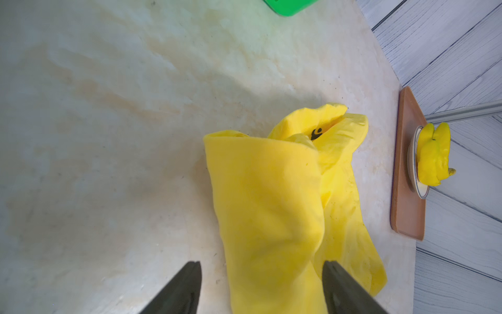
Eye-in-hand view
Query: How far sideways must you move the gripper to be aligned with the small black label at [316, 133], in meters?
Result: right 0.080
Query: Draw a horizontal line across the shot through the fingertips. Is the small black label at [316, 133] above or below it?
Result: above
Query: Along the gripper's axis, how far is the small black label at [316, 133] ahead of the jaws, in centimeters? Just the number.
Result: 15.2
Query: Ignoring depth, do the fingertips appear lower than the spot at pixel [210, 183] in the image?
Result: yes
